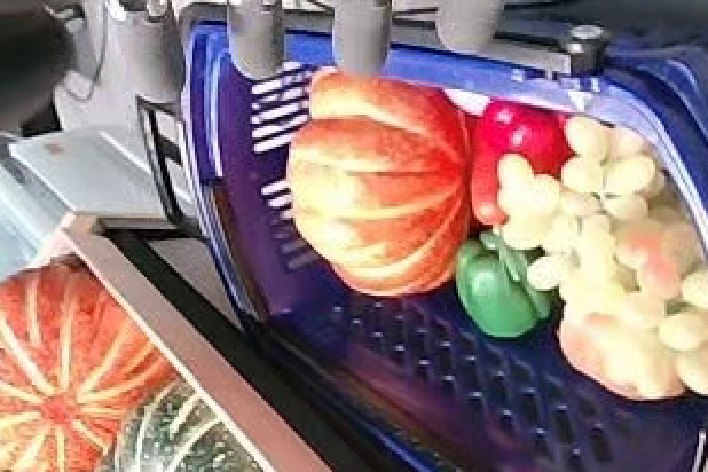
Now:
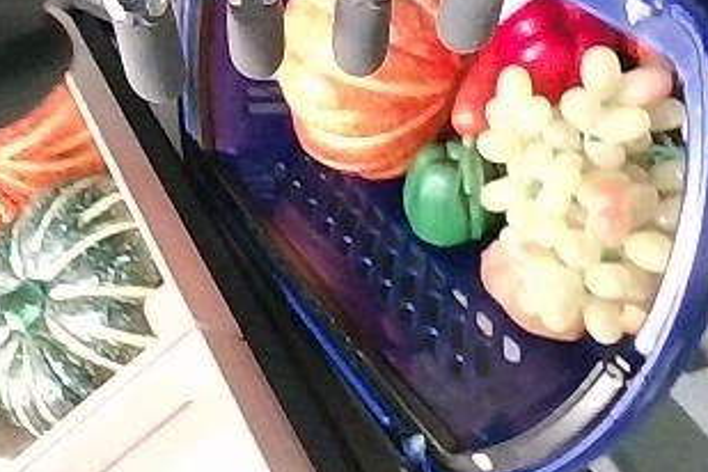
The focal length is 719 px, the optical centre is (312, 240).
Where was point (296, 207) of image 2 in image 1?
[364, 344]
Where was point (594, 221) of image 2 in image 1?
[642, 277]
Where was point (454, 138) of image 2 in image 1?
[485, 230]
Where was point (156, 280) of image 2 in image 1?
[256, 469]
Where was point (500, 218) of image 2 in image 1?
[556, 295]
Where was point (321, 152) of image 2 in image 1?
[368, 285]
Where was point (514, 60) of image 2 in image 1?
[506, 148]
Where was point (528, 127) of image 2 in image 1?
[543, 205]
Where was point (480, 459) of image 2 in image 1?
out of view
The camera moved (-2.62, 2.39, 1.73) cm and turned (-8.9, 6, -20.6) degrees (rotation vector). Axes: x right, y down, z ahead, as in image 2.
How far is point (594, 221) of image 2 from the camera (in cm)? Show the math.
Match in image 1: (642, 277)
Lens distortion: small
Without the rotation = (642, 277) rotated by (8.9, -6, 20.6) degrees = (541, 264)
Shift in x = 541 - 594 = -53 px
Pixels from centre = 541 - 312 = 229 px
Depth = (focal length · move right - pixels from centre · move ahead) / shift = (719 · (-2.62) - 229 · 1.73) / (-53) = (-1883.78 - 396.17) / (-53) = -2279.95 / (-53) = 43.0 cm
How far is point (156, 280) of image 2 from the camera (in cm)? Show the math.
Match in image 1: (256, 469)
Lens distortion: small
Without the rotation = (256, 469) rotated by (8.9, -6, 20.6) degrees = (127, 310)
Shift in y = 310 - 280 = 30 px
Pixels from centre = 310 - 240 = 70 px
Depth = (focal length · move down - pixels from centre · move ahead) / shift = (719 · 2.39 - 70 · 1.73) / 30 = (1718.41 - 121.1) / 30 = 1597.31 / 30 = 53.2 cm
